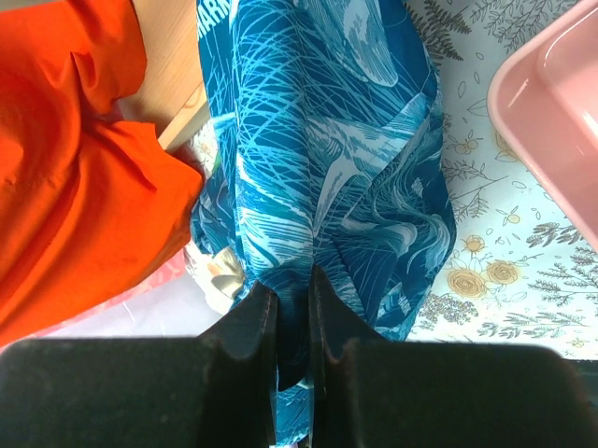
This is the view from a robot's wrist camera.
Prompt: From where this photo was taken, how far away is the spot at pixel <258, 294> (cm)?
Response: I'd estimate 10.8 centimetres.

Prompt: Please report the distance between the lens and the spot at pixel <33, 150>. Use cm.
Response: The depth is 44.1 centimetres.

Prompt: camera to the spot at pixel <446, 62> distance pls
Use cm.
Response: Somewhere near 27.7 centimetres.

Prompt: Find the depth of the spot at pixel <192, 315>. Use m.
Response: Looks like 0.849 metres.

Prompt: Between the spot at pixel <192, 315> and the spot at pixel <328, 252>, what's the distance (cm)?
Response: Approximately 74.9 centimetres.

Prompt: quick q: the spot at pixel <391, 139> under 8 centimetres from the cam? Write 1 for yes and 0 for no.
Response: 0

